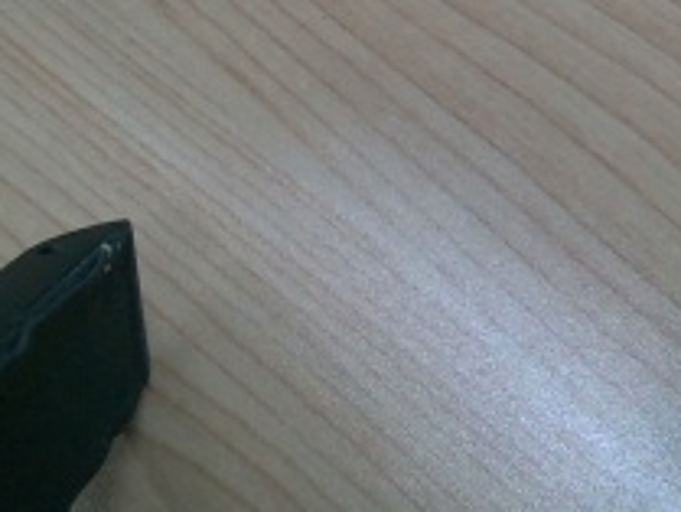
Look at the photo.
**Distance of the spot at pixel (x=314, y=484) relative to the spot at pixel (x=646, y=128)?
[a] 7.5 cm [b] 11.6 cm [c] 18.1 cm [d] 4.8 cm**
a

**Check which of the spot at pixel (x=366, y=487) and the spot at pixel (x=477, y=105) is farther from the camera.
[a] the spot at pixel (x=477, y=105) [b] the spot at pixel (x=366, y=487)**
a

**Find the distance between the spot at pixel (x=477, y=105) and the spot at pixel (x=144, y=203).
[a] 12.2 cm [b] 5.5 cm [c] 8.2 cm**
b

